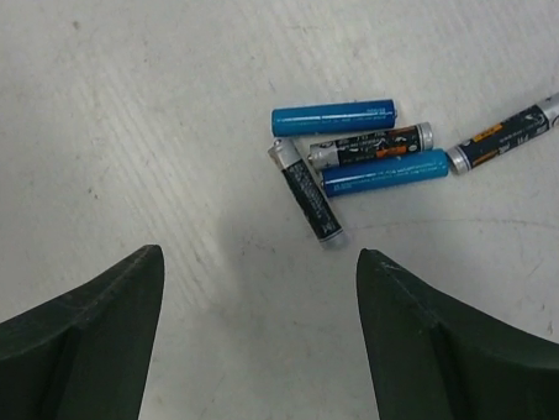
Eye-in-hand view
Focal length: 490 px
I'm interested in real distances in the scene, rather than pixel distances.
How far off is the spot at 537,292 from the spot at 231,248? I'd say 11.2cm.
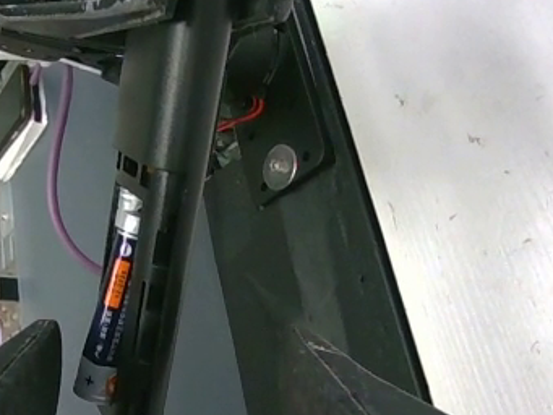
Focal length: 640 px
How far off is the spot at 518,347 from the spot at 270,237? I'd say 17.6cm.
